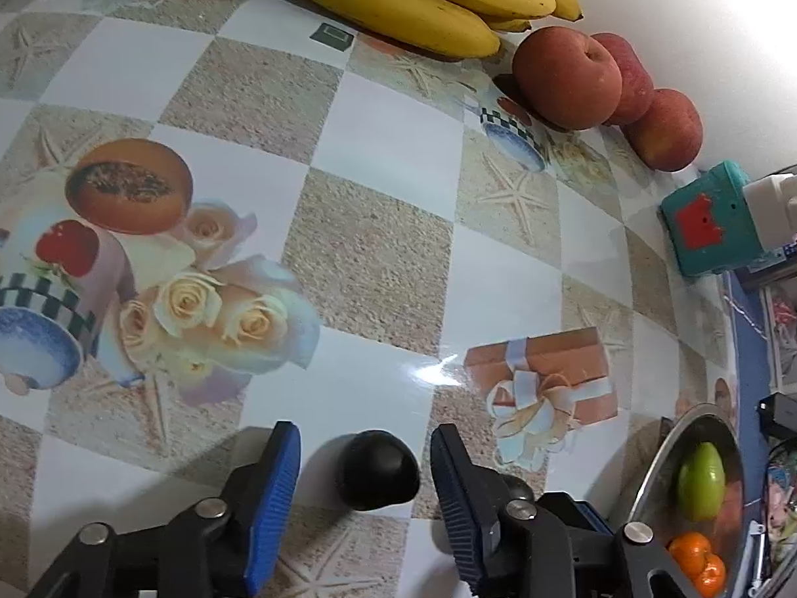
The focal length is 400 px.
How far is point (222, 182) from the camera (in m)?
0.137
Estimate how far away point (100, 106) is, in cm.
12.3
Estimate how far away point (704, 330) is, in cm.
25.2
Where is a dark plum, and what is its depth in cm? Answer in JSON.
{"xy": [377, 467], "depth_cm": 11.5}
